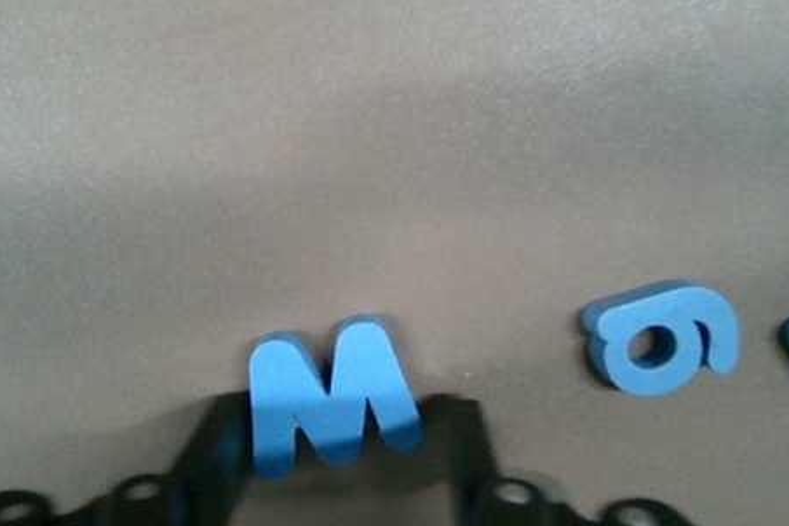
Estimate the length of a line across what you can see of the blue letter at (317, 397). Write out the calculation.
Physical span ≈ 3.4 cm
Edges: (253, 410), (405, 380)
Span in the image = √((405 - 253)² + (410 - 380)²) = 155 px
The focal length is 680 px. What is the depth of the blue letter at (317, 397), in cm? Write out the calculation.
Depth = focal length · physical span / span in the image = 680 · 3.4 / 155 = 14.9 cm
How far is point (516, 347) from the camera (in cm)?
15.9
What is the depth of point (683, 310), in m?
0.154
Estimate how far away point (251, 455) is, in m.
0.156
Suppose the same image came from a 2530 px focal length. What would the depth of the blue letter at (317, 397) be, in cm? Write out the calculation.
Depth = focal length · physical span / span in the image = 2530 · 3.4 / 155 = 55.5 cm
